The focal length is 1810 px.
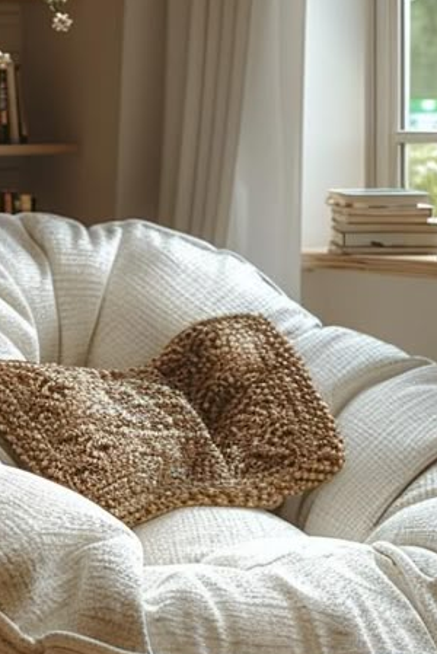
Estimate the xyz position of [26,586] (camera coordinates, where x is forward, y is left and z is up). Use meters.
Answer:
(2.69, 0.29, -0.39)

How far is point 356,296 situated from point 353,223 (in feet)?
0.54

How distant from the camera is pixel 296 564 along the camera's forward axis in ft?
9.38

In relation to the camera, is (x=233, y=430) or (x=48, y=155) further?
(x=48, y=155)

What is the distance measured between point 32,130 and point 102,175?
0.96ft

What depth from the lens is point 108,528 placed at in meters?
2.80

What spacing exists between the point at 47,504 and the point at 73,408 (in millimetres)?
413

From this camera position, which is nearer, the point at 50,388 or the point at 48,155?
the point at 50,388

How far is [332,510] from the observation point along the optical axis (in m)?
3.30

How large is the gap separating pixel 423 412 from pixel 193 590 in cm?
80

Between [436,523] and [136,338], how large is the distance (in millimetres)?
801

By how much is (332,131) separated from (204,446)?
1.20m

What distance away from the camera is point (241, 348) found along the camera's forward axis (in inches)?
136

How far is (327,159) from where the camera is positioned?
4250mm

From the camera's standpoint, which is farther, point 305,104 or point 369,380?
point 305,104

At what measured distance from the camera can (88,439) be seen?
3182mm

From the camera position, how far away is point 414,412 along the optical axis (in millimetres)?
3365

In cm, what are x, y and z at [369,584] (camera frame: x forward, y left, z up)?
(283, -23, -40)

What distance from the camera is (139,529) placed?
10.3 ft

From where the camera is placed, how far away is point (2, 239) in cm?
361

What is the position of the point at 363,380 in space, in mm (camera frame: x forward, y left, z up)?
(3497, -278, -103)
